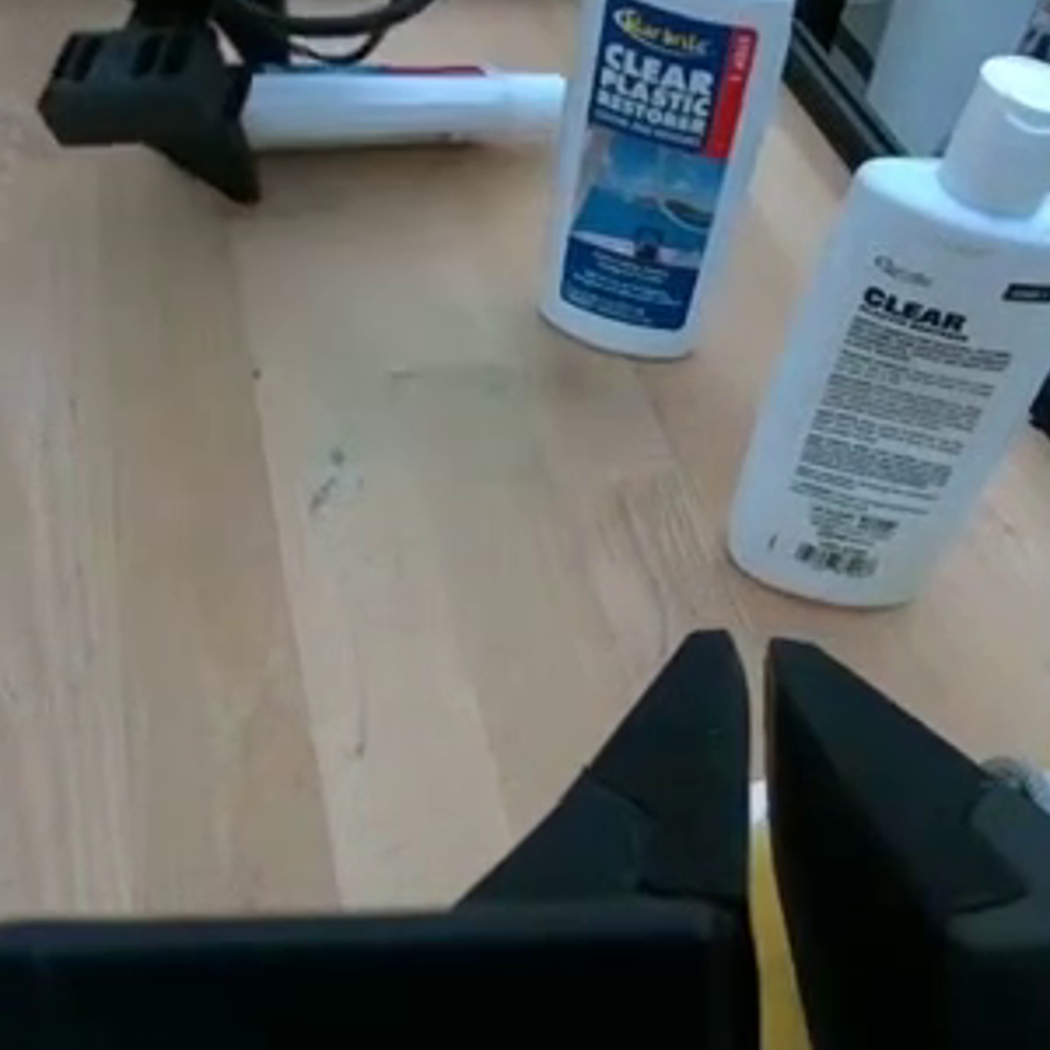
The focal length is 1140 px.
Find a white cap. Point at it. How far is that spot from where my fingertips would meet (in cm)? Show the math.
Where the fingertips would meet: pixel (757, 686), depth: about 10.9 cm
White cap: pixel (1030, 106), depth: about 25.7 cm
Forward = object depth - fingertip depth = 25.7 - 10.9 = 14.8 cm
Right of the fingertips: about 7.7 cm
Down from the fingertips: about -10.7 cm
Straight-line distance = sqrt(forward^2 + right^2 + down^2) = sqrt(14.8^2 + 7.7^2 + (-10.7)^2) = 19.8 cm
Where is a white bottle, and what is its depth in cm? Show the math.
Location: (936, 320)
Edges: (814, 285), (1043, 381)
Apparent size = sqrt((1043 - 814)^2 + (381 - 285)^2) = 248 px
Physical size: about 7.0 cm
Depth = focal length * physical size / apparent size = 1140 * 7.0 / 248 = 32.2 cm
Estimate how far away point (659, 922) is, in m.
0.036
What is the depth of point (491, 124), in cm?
50.9
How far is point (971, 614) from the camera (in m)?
0.392
